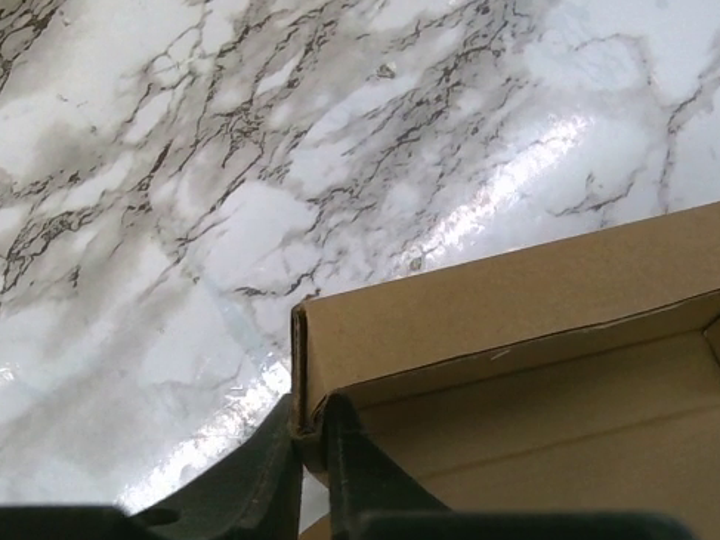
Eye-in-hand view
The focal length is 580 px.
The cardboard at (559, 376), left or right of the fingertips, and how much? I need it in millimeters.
78 mm right.

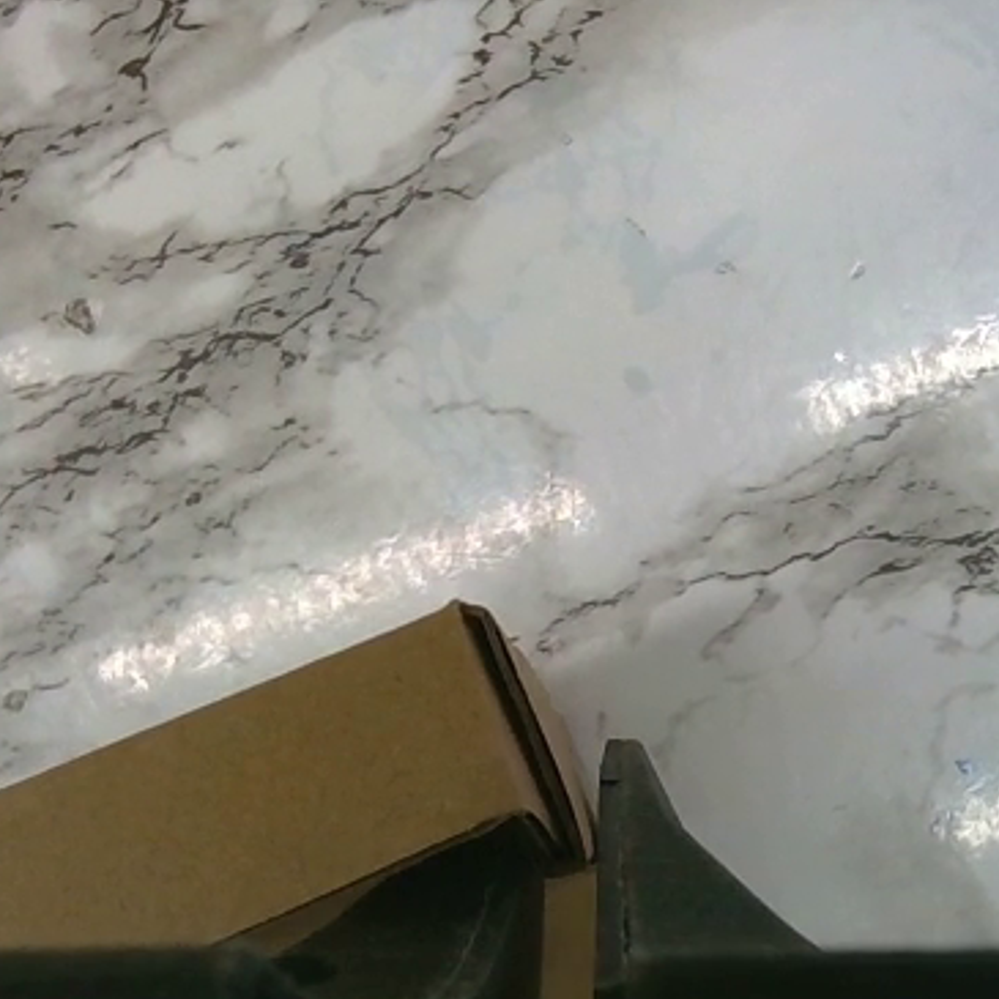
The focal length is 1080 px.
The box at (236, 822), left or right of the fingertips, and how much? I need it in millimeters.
29 mm left.

